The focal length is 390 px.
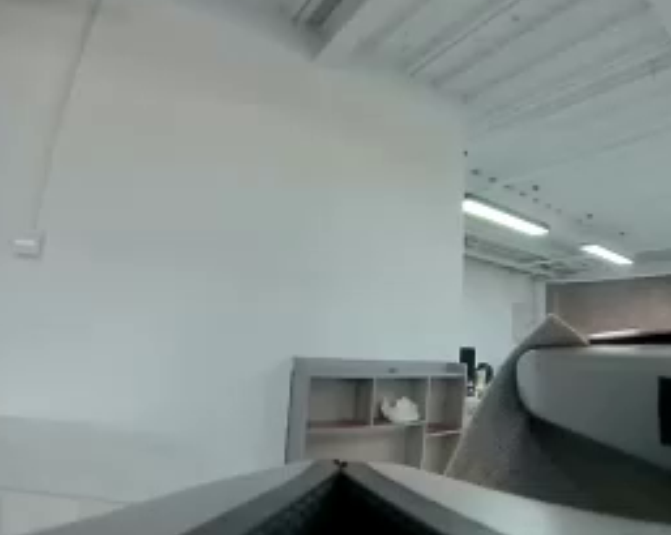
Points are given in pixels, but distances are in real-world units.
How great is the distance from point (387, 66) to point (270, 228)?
1114 millimetres

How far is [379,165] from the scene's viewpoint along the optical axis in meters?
1.83

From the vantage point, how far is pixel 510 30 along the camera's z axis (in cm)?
162.1

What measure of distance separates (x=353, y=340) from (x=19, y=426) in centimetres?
130.8

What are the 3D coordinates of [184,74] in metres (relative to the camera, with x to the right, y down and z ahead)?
(-0.606, -0.775, 1.432)

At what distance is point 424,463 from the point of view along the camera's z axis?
1.65 metres

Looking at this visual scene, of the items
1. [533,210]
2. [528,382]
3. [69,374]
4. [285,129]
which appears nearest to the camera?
[528,382]

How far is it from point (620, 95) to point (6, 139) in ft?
9.56

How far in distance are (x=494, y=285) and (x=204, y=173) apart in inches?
164.52

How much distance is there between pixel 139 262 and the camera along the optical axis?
130.7cm

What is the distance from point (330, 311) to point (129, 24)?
144.9 cm

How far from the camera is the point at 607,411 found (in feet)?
0.32

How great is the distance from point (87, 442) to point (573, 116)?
2942 millimetres

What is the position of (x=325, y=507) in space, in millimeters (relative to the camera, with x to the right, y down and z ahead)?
(-3, 64, 96)

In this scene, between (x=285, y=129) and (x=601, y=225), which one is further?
(x=601, y=225)

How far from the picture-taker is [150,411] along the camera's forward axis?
1270 mm

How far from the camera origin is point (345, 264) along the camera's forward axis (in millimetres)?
1691

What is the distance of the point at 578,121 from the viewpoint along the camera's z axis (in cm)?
216.1

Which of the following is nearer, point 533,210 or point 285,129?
point 285,129

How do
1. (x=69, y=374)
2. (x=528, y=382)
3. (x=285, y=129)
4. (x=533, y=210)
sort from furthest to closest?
(x=533, y=210)
(x=285, y=129)
(x=69, y=374)
(x=528, y=382)

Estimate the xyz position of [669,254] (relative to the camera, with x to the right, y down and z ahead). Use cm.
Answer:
(379.8, -15.1, 369.7)

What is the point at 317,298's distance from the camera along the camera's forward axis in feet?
5.29

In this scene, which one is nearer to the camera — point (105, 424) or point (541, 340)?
point (541, 340)
